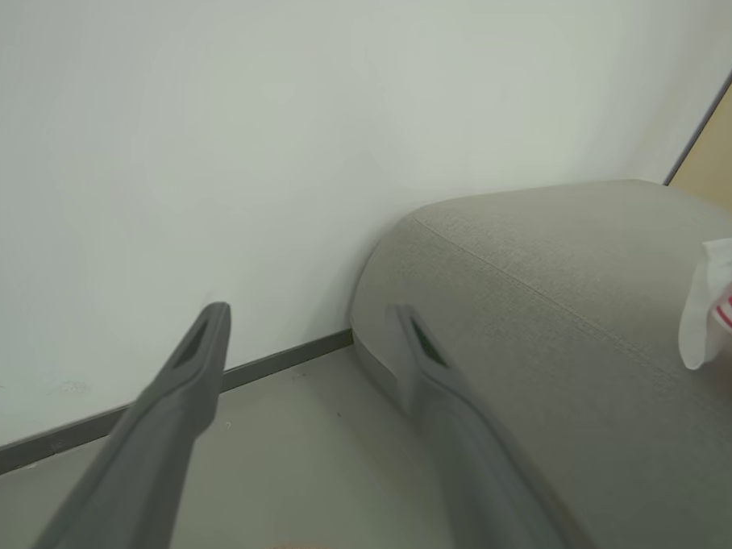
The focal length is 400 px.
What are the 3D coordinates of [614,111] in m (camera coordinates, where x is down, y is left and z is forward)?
(-0.376, -0.570, 0.959)

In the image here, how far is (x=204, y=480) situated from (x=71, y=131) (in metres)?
0.452

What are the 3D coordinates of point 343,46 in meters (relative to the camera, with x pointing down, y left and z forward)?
(-0.259, 0.024, 0.440)

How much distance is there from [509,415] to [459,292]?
151 mm

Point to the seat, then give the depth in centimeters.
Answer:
(567,318), 44.2 centimeters

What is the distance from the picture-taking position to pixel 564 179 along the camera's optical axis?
3.268 feet

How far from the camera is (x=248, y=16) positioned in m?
0.359

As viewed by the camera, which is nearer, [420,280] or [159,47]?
[159,47]

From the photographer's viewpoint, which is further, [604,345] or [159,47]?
[604,345]

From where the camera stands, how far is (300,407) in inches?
25.86

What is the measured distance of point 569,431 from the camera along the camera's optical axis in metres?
0.436

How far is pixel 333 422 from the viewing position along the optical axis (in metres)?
0.650

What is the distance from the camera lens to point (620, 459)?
40.6 cm

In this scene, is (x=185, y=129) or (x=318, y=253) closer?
(x=185, y=129)

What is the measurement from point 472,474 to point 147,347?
1.723ft

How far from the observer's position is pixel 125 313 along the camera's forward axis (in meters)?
0.444

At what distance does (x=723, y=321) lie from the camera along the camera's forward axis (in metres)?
0.340

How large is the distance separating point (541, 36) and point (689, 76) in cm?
80.3
